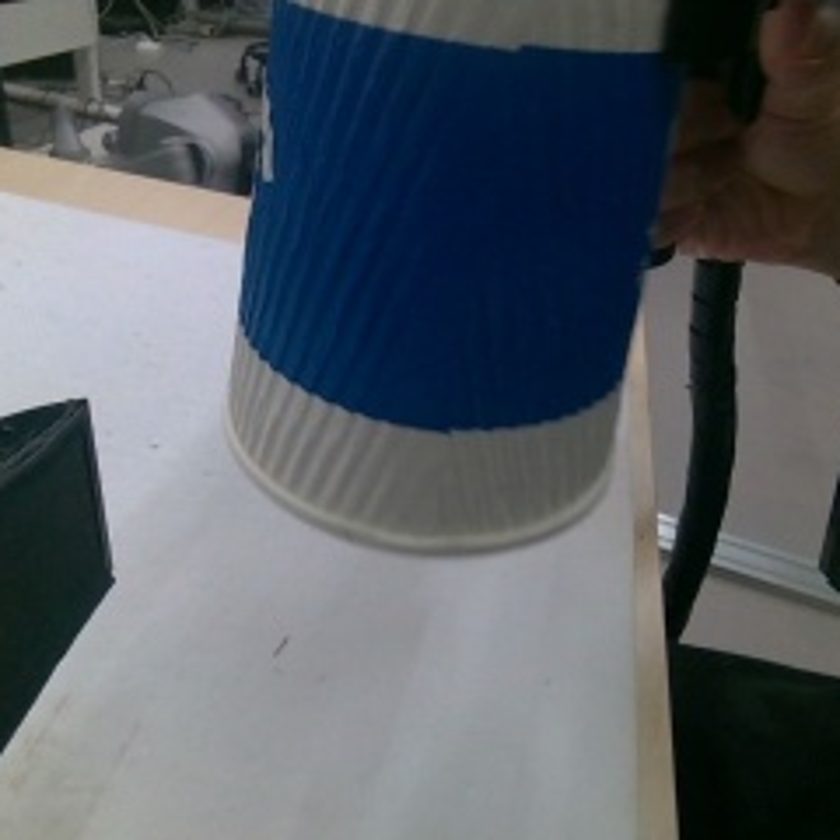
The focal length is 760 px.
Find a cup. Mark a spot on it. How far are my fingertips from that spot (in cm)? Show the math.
Where the fingertips would meet: pixel (460, 469), depth ≈ 11.4 cm
Cup: pixel (470, 113), depth ≈ 9.4 cm
Ahead = object depth − fingertip depth = 9.4 − 11.4 = -2.0 cm
Right of the fingertips ≈ 0.0 cm
Down from the fingertips ≈ -4.5 cm
Straight-line distance = √(ahead² + right² + down²) = √((-2.0)² + 0.0² + (-4.5)²) = 4.9 cm
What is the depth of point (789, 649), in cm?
112.7
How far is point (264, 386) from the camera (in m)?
0.12
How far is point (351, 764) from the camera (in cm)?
21.3
